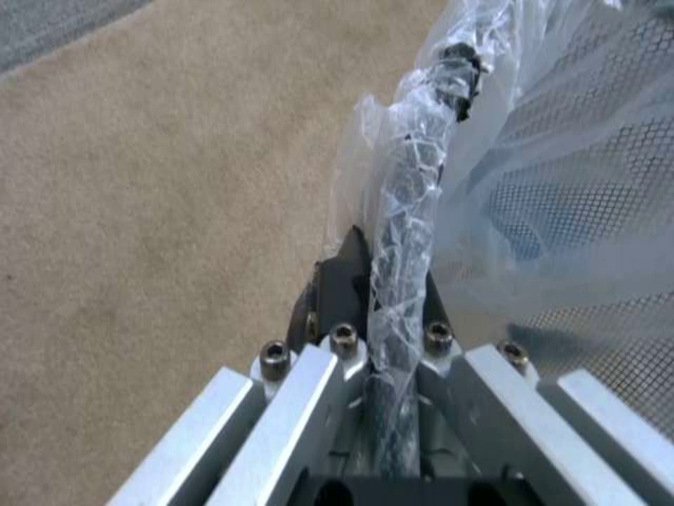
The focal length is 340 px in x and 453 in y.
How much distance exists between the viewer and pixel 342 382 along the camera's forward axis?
0.094 meters

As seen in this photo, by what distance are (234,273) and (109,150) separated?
0.228 meters

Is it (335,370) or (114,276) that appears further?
(114,276)

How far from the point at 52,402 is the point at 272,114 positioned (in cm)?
46.6

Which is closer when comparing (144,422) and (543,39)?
(543,39)

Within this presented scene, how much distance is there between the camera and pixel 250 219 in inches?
22.00

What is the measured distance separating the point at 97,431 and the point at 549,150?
477 millimetres

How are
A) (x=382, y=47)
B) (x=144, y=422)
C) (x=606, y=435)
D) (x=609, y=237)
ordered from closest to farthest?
(x=606, y=435)
(x=609, y=237)
(x=144, y=422)
(x=382, y=47)

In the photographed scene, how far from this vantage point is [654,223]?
174 mm

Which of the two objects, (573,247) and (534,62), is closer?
(534,62)

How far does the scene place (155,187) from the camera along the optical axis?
0.510 m

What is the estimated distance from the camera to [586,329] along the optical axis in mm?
207

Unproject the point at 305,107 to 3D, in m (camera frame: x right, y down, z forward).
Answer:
(-0.069, -0.224, 0.691)

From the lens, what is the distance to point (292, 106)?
2.224 ft

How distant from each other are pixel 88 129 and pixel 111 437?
1.090 ft

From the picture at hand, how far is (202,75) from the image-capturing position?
0.615 m

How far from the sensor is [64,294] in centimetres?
41.4

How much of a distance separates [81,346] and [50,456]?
9.0 centimetres

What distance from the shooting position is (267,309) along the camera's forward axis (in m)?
0.520

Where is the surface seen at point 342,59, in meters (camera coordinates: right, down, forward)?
(0.007, -0.339, 0.790)

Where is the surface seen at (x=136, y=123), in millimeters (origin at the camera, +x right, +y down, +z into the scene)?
(-319, -155, 531)

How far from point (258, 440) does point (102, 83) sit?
0.624 metres

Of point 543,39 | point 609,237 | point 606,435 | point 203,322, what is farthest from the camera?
point 203,322
